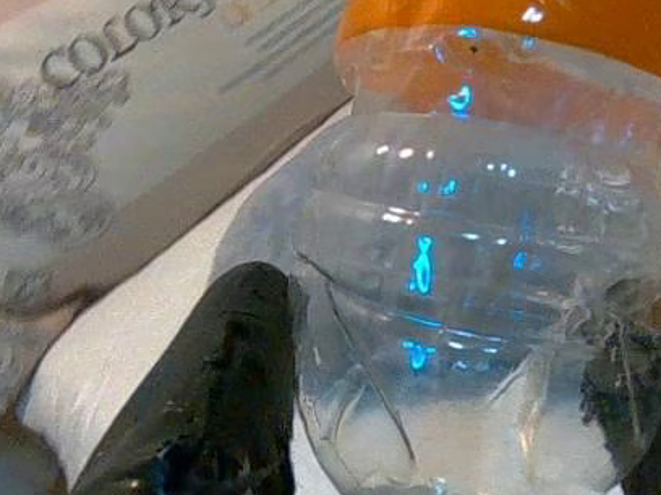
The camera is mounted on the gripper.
Need depth of the spot at x=467, y=484 from the camera. Roughly is fine. It's roughly 8cm from the lens.
What's farther from the viewpoint: the spot at x=305, y=329 or the spot at x=5, y=249? I think the spot at x=5, y=249.
what is distance between the spot at x=467, y=484 and the spot at x=243, y=385
Roughly is fine. It's about 3cm.
Estimate the distance from the camera to the spot at x=284, y=442. Roughly is fine. Depth: 8cm.
